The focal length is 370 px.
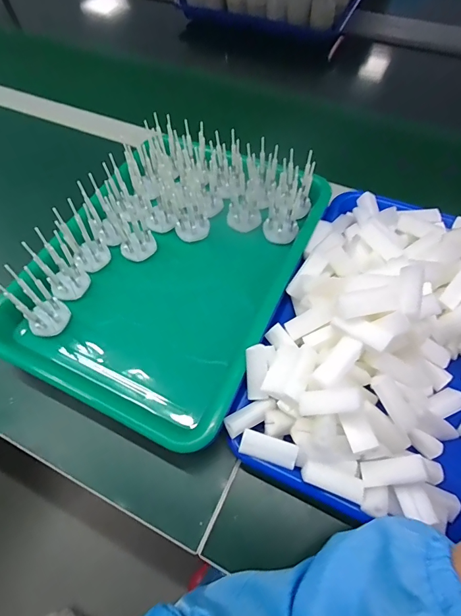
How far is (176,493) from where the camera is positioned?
0.317 metres

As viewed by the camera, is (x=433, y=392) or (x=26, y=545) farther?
(x=26, y=545)

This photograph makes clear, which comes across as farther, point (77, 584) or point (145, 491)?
point (77, 584)

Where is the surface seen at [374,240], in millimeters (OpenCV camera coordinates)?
(138, -65, 355)

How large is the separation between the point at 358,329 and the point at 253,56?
728 mm

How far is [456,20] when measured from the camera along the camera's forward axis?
1.075 metres

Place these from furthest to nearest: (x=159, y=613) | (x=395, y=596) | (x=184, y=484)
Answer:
(x=184, y=484), (x=159, y=613), (x=395, y=596)

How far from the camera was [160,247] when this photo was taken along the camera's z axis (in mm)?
424

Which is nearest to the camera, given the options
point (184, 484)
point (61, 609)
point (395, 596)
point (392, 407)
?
point (395, 596)

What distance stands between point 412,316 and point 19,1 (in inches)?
84.14

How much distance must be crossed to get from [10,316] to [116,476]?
0.178m

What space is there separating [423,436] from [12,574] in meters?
0.976

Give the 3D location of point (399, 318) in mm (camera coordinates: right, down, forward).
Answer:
(130, 8, 286)

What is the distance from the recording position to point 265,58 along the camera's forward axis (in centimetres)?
77.3

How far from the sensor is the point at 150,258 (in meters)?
0.420

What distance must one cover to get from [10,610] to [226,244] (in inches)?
37.87

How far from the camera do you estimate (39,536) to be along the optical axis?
876 mm

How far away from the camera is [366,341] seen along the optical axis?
283 mm

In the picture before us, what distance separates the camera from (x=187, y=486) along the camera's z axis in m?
0.319

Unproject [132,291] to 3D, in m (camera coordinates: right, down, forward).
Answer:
(-0.107, -0.018, 0.405)

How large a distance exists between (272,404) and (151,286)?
0.187 meters

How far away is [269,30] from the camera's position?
70.3 cm

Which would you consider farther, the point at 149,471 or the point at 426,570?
the point at 149,471
